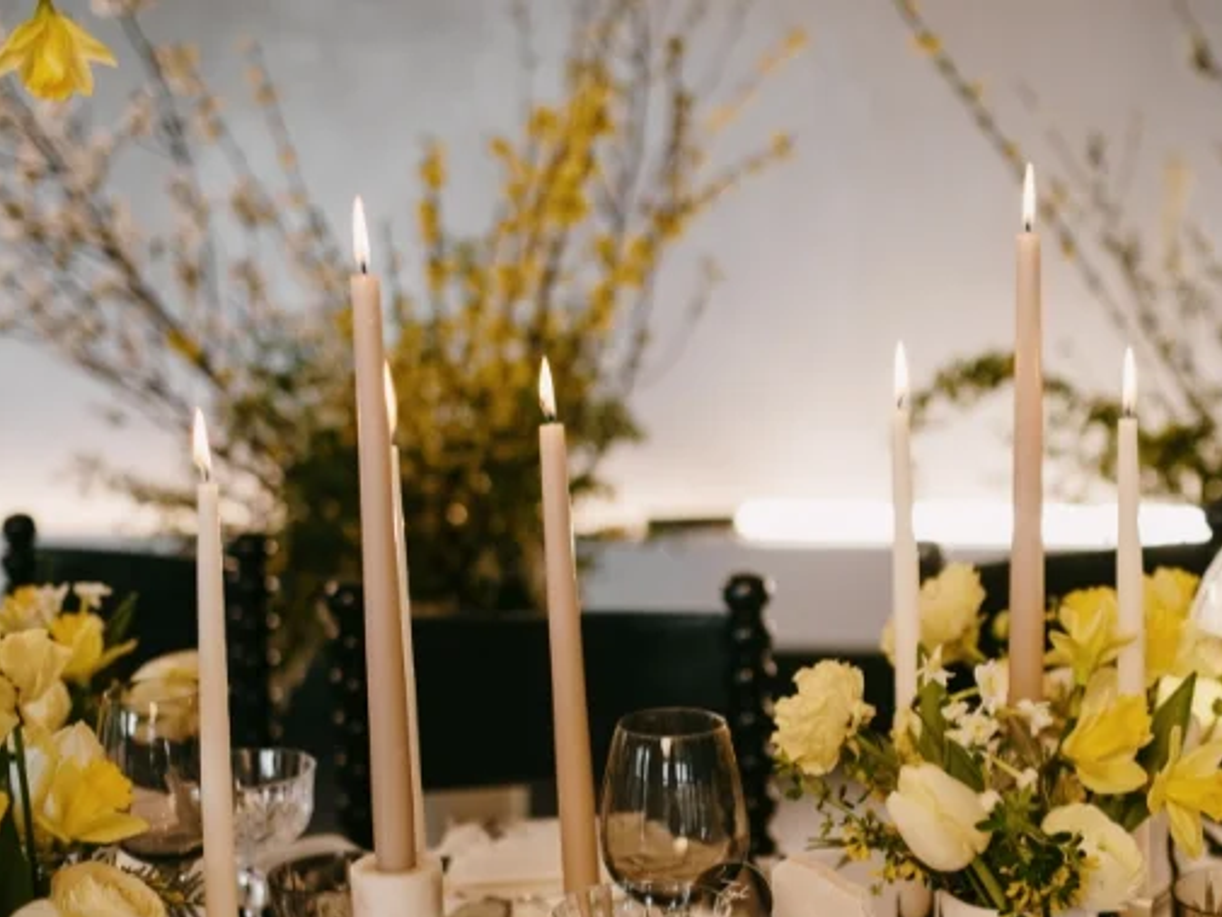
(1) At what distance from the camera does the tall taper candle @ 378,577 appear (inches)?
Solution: Depth: 48.1in.
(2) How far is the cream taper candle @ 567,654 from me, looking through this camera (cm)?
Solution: About 131.5cm.
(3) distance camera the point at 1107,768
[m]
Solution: Roughly 1.322m.
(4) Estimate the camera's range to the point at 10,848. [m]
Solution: Close to 1.241m.
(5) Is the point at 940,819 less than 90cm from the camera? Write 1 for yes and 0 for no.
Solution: 0
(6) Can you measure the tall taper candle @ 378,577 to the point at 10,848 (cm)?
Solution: Straight line: 22.6cm.
